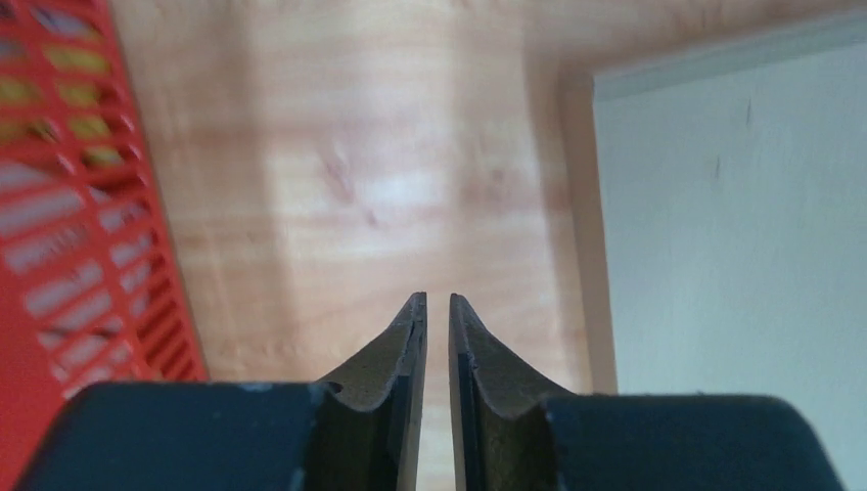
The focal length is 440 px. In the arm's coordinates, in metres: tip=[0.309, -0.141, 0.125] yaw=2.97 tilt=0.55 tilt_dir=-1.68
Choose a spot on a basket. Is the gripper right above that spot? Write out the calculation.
Basket: at (94, 312)
Where the gripper would land: (446, 211)
Gap right in the picture ~ -0.156 m
Gap up in the picture ~ -0.028 m
Picture right, in the arm's axes = (cos(yaw), sin(yaw)) = (cos(2.97), sin(2.97)) = (-0.985, 0.171)
Picture up, in the arm's axes = (-sin(yaw), cos(yaw)) = (-0.171, -0.985)
Move = gap right * picture right + gap up * picture up = -0.156 * (-0.985, 0.171) + (-0.028) * (-0.171, -0.985) = (0.158, 0.001) m
Target = tip + move = (0.309, -0.141) + (0.158, 0.001) = (0.467, -0.140) m
Distance to move = sqrt(0.158**2 + 0.001**2) = 0.158 m
Lined up (within 0.02 m)? 0.158 >= 0.02, so no
